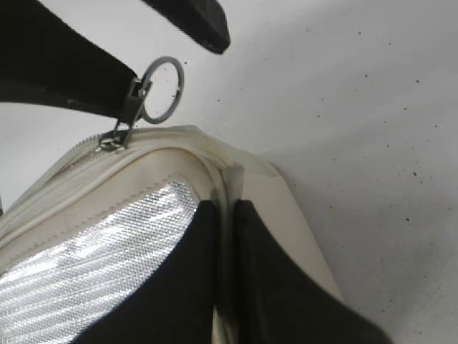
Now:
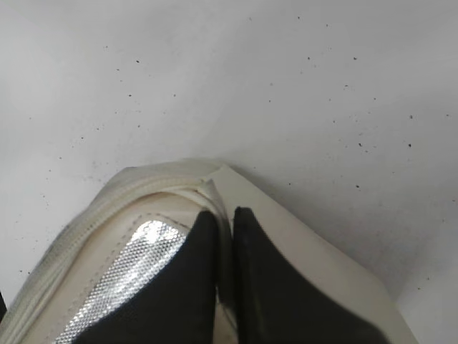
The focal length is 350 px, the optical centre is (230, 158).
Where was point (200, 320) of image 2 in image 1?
on the gripper
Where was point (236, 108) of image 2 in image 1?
[288, 109]
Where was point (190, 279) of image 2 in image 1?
on the gripper
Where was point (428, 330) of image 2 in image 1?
out of view
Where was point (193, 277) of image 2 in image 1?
on the gripper
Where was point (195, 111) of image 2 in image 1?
[242, 107]
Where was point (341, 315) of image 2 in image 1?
on the gripper
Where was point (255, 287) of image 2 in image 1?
on the gripper
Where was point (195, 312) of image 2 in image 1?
on the gripper
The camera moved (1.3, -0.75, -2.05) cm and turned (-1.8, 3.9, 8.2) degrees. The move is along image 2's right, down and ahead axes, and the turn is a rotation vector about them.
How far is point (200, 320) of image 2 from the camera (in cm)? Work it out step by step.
Match in image 1: it moves with the camera, so can't triangulate
Depth by eye ≈ 6.1 cm
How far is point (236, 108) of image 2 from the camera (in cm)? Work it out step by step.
Match in image 1: (288, 109)
Lens distortion: small
Without the rotation = (288, 109) rotated by (1.8, -3.9, -8.2) degrees = (256, 92)
Parallax in x = 256 − 236 = 20 px
Pixels from centre = 256 − 230 = 26 px
Depth = (focal length × move right − pixels from centre × move ahead) / parallax = (350 × 1.3 − 26 × (-2.05)) / 20 = (455 − (-53.3)) / 20 = 508.3 / 20 = 25.4 cm
